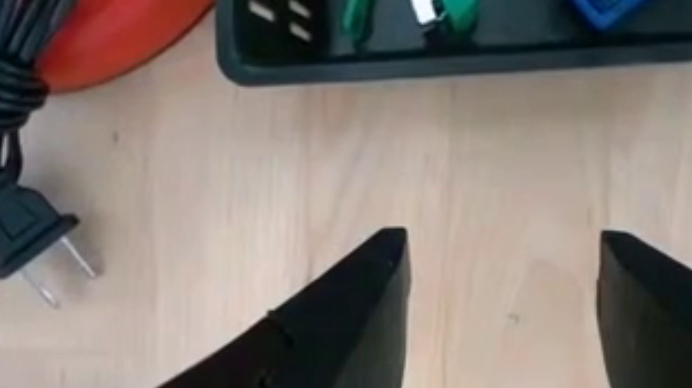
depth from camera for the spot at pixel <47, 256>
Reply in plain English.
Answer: The camera is separated from the spot at pixel <47, 256> by 236 mm.
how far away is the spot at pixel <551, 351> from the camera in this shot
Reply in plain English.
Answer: From the lens, the spot at pixel <551, 351> is about 210 mm away.
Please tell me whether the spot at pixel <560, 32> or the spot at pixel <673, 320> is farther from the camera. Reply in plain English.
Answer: Between the spot at pixel <560, 32> and the spot at pixel <673, 320>, the object deeper in the scene is the spot at pixel <560, 32>.
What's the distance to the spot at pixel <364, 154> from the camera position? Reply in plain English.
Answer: The distance between the lens and the spot at pixel <364, 154> is 220 mm.
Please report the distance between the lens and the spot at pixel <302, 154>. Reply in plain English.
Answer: Relative to the camera, the spot at pixel <302, 154> sits at a depth of 223 mm.
